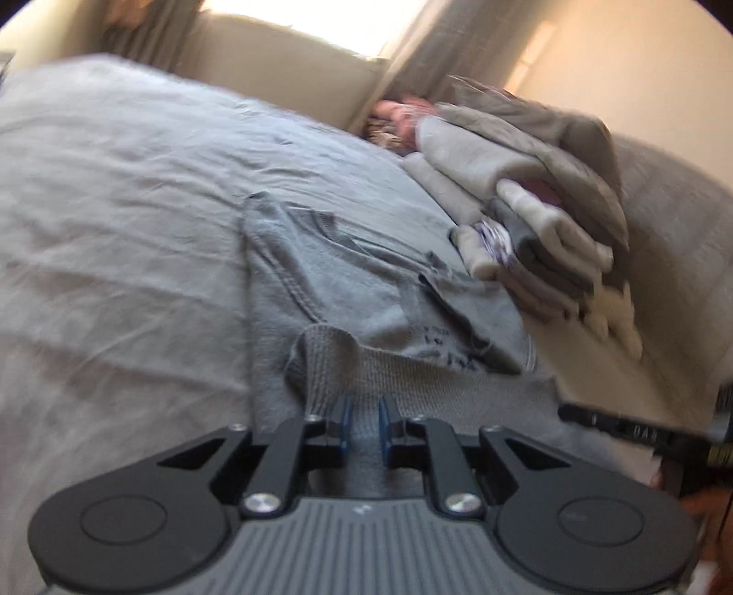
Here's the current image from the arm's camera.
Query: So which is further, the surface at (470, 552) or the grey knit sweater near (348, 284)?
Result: The grey knit sweater near (348, 284).
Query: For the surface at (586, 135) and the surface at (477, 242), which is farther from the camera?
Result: The surface at (586, 135).
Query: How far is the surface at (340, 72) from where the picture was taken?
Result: 72.8 inches.
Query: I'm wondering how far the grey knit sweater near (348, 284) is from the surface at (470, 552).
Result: 10.0 inches.
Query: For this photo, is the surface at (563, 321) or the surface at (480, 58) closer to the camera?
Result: The surface at (563, 321).
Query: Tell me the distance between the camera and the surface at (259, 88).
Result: 71.6 inches.
